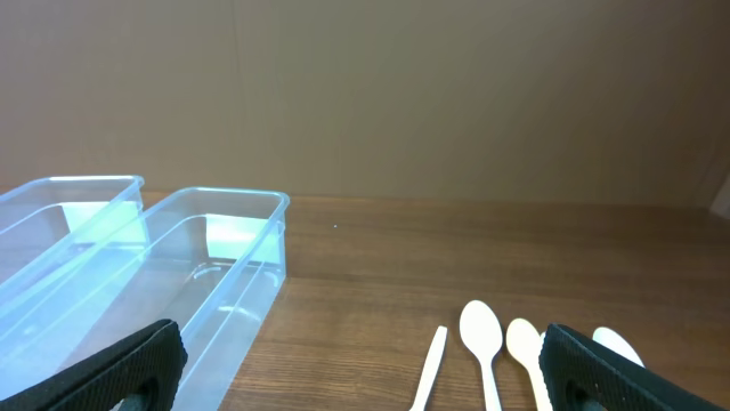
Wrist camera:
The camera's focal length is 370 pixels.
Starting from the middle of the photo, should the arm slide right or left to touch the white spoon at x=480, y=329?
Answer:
right
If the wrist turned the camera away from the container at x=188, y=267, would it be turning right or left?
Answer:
right
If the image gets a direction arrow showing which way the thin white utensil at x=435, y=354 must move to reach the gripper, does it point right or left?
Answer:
left
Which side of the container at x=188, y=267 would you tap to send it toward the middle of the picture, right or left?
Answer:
left
